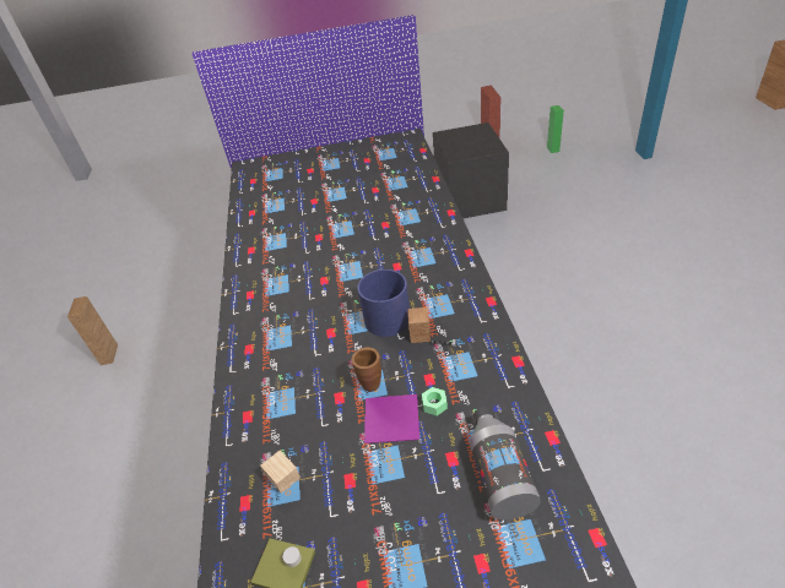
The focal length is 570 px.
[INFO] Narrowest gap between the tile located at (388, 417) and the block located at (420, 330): 12.0 centimeters
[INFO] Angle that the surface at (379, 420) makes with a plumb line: 90 deg
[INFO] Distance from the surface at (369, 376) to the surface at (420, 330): 14.5 centimeters
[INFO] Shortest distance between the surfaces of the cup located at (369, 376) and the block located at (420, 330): 9.4 centimeters
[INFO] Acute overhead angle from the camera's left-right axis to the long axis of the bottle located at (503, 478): 80 deg
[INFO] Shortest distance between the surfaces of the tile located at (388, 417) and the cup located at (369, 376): 1.3 centimeters
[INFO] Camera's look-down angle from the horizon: 42 deg
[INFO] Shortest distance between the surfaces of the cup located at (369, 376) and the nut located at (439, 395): 7.8 centimeters
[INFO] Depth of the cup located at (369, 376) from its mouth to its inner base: 7.0 centimeters
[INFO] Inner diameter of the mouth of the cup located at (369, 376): 3.8 centimeters
